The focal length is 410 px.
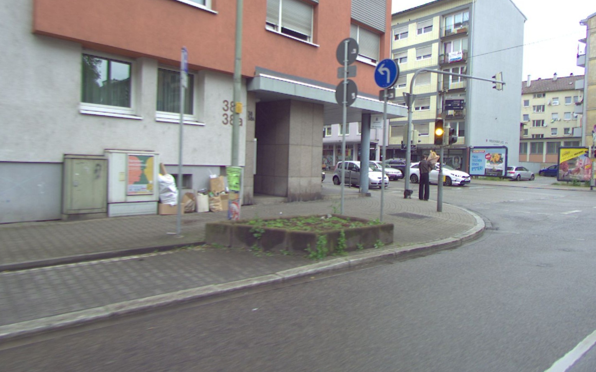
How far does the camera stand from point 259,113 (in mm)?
14140

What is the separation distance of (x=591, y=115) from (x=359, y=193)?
45.4 m

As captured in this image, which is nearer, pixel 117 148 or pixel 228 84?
pixel 117 148

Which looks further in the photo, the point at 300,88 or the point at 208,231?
the point at 300,88

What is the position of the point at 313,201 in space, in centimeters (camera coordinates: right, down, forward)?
(51, 46, 1361)

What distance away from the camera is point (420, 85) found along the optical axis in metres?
45.9

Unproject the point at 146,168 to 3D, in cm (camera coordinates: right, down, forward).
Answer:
(-348, -40, 946)

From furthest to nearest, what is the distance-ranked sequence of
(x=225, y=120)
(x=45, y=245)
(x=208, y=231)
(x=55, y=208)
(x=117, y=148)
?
(x=225, y=120) > (x=117, y=148) > (x=55, y=208) > (x=208, y=231) > (x=45, y=245)

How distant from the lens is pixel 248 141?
39.3ft

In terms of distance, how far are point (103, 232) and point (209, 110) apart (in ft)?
15.3

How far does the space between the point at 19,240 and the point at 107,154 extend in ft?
9.48

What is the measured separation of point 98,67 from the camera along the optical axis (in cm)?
941

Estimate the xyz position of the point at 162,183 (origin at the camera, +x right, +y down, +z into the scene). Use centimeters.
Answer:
(-320, -7, 973)

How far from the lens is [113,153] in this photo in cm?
895

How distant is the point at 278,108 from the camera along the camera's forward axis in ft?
44.1

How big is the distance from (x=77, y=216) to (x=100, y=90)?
2.94m

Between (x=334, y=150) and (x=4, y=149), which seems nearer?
(x=4, y=149)

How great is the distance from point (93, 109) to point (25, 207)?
7.88 feet

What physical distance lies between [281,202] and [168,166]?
380 centimetres

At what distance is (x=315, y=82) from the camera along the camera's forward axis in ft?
43.3

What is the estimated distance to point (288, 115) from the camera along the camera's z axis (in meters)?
13.1

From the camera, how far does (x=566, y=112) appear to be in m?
79.4

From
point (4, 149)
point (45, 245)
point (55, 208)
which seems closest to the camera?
point (45, 245)
